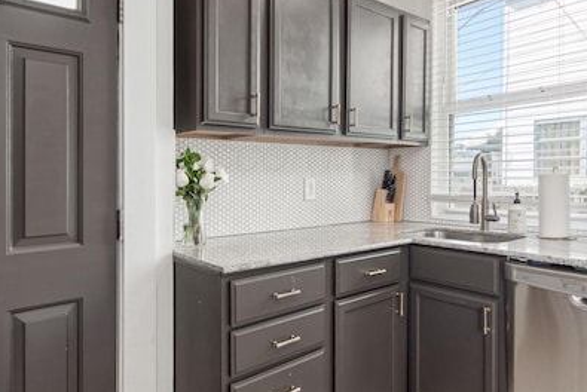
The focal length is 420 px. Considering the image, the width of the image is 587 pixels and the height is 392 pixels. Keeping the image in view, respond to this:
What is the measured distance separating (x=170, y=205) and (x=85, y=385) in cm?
74

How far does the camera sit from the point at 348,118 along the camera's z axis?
91.3 inches

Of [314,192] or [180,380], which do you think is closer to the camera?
[180,380]

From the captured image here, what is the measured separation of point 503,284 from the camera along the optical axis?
1867 mm

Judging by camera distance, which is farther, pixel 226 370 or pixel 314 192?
pixel 314 192

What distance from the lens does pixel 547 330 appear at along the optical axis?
173 centimetres

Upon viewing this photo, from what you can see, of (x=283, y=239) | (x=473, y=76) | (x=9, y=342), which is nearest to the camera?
(x=9, y=342)

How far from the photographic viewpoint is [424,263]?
7.07 ft

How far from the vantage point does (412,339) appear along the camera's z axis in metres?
2.23

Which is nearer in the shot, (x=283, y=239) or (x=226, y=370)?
(x=226, y=370)

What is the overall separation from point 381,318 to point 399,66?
1504mm

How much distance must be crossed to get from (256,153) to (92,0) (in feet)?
3.63

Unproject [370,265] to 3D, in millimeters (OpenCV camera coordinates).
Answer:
(372, 323, 2052)

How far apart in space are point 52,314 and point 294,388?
0.97m

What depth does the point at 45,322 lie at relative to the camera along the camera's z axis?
1.59 metres

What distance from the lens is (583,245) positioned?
1.95 meters

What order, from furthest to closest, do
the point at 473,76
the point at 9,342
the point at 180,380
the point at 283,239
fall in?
the point at 473,76 > the point at 283,239 > the point at 180,380 > the point at 9,342

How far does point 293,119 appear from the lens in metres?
2.09

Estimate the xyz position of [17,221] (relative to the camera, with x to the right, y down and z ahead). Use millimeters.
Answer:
(-964, 84, 1513)

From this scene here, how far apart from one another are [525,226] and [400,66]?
3.91ft

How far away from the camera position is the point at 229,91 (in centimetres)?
185

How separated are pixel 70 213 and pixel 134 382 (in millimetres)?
740

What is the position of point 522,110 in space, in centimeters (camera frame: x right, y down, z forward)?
(136, -51, 244)
